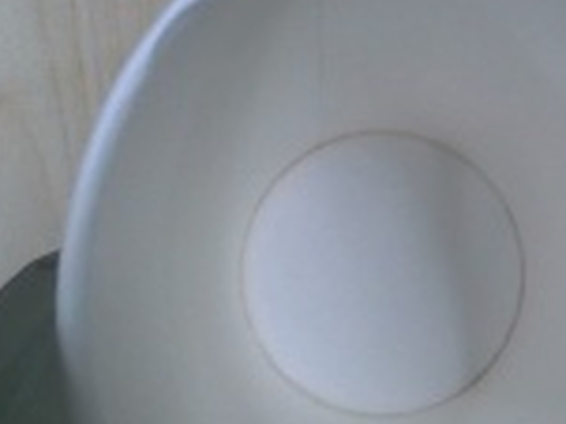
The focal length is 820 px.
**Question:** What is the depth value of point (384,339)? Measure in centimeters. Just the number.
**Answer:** 14.1

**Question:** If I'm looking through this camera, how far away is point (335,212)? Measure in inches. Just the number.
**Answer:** 5.7

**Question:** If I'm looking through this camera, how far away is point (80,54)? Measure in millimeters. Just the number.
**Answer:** 172

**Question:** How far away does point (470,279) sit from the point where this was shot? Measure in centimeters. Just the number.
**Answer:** 13.8

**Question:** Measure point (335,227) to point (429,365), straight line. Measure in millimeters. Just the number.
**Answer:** 29

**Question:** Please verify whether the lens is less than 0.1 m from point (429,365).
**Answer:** No

